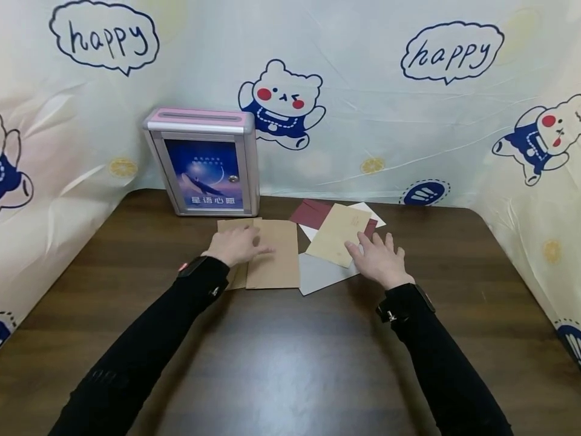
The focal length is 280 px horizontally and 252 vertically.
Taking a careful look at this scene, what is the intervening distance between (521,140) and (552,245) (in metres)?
0.297

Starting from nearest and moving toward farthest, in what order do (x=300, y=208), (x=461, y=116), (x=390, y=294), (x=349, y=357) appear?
(x=390, y=294) → (x=349, y=357) → (x=461, y=116) → (x=300, y=208)

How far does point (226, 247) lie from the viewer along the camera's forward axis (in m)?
0.522

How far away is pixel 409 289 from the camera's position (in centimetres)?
42.7

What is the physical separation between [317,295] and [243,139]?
0.388 m

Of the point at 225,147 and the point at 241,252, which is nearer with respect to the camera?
the point at 241,252

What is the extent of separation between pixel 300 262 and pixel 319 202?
0.793 ft

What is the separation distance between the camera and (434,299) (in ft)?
1.950

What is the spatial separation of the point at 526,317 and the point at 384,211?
0.440m

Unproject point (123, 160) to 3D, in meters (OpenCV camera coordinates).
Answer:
(-0.386, -0.149, 0.712)

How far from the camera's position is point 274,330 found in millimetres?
531

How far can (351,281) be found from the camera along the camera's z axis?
62.6 cm

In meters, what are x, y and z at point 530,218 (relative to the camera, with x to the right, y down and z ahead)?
(0.562, 0.001, 0.602)

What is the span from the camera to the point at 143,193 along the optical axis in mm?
836

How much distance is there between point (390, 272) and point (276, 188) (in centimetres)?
44.9

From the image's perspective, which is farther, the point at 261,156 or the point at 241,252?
the point at 261,156

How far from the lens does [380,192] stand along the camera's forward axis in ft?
2.647

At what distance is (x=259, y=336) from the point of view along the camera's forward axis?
1.712 feet

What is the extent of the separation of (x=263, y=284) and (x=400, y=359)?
0.308 m

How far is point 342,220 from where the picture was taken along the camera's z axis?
757 mm

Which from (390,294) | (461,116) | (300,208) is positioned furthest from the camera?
(300,208)

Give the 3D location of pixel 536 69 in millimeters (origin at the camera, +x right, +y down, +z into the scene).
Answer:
(500, -338, 521)

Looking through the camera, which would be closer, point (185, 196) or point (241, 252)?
point (241, 252)
